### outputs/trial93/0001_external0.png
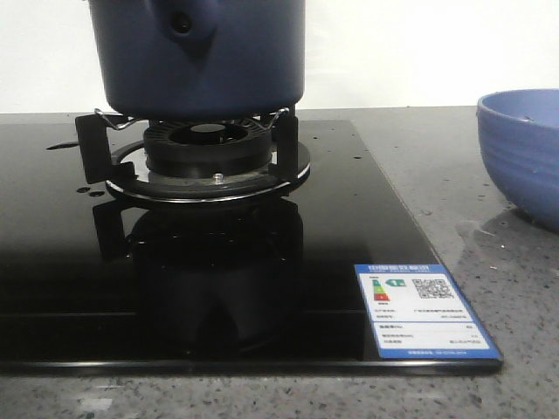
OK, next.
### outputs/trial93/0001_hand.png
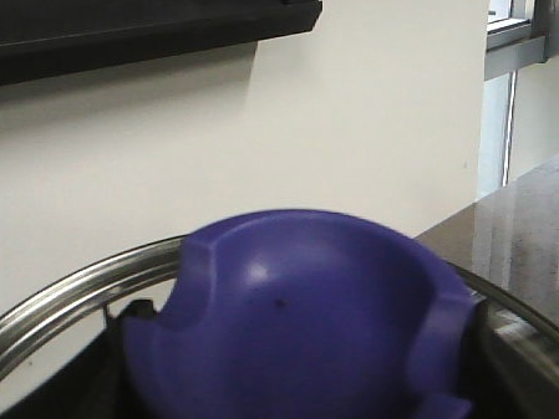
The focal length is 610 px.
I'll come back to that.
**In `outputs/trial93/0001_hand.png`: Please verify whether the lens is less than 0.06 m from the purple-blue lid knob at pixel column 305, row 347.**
no

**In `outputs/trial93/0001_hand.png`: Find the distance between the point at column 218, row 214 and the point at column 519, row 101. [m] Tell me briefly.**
1.325 m or so.

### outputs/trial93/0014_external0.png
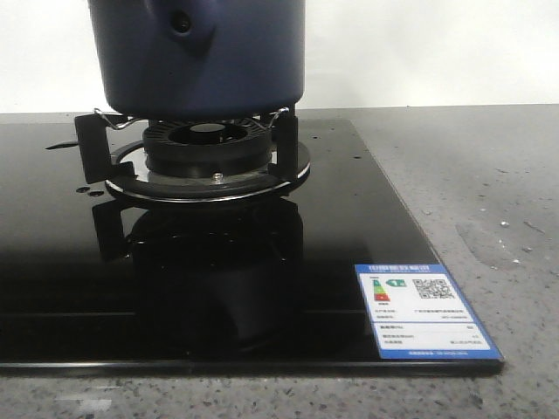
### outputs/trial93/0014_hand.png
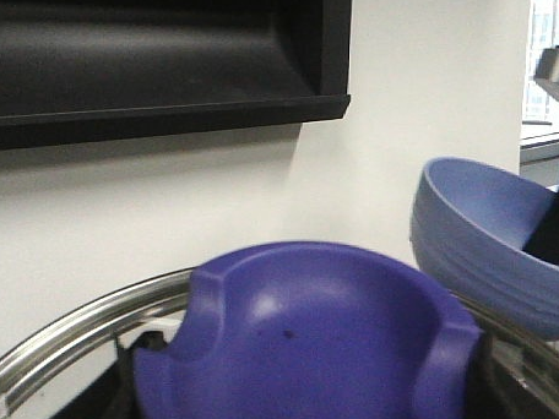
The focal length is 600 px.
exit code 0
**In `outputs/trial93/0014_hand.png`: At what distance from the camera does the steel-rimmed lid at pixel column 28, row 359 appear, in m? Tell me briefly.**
0.159 m.

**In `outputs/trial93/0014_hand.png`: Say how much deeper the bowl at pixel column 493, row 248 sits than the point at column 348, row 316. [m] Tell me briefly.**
By about 0.200 m.

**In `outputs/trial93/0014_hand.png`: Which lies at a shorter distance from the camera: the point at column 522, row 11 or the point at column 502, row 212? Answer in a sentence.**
The point at column 502, row 212 is closer to the camera.

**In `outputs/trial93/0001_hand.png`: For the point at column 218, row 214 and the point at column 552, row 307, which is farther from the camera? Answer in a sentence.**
The point at column 552, row 307 is farther.

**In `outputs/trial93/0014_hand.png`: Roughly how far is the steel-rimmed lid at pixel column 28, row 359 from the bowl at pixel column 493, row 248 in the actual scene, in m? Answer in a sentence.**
I get 0.237 m.

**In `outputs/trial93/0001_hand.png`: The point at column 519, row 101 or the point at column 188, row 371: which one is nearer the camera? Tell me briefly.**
the point at column 188, row 371

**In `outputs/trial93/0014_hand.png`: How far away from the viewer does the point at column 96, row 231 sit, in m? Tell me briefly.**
0.523 m.

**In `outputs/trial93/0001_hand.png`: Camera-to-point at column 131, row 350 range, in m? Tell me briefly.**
Estimated at 0.094 m.

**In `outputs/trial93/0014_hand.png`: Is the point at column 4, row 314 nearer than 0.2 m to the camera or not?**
no

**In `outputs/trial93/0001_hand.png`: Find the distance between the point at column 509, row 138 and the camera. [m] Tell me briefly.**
Close to 1.687 m.

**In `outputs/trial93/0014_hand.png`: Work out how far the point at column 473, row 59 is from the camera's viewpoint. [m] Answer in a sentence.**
The camera is 0.732 m from the point at column 473, row 59.

